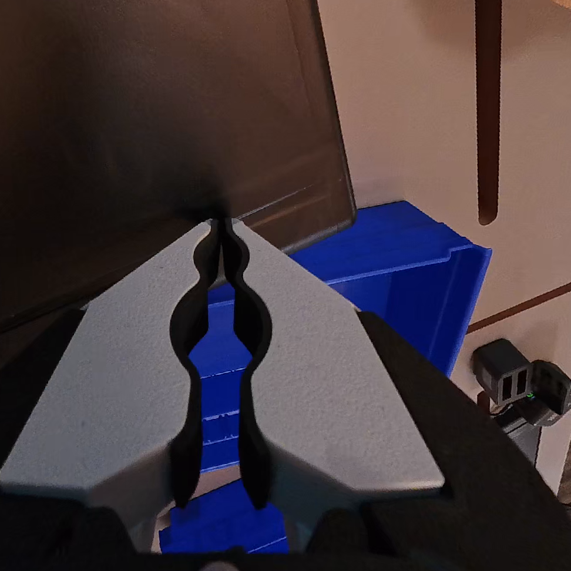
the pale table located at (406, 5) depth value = 14 in
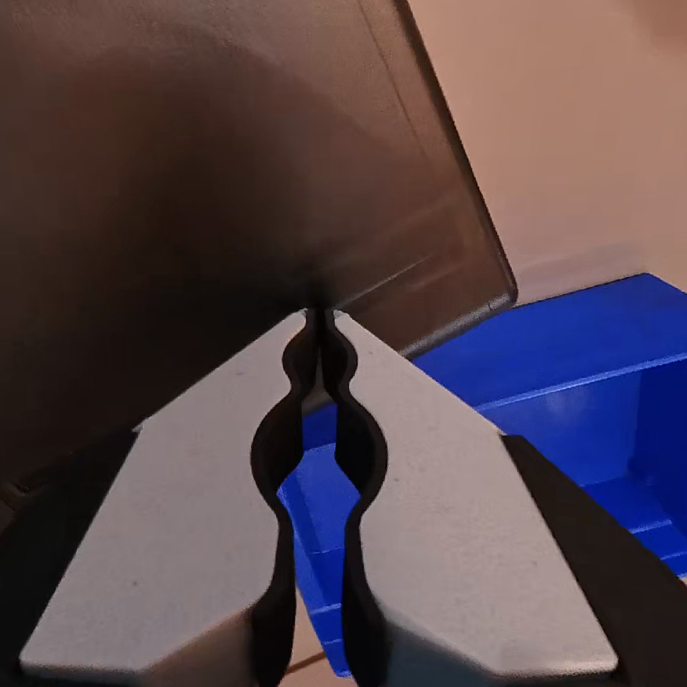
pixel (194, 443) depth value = 4 in
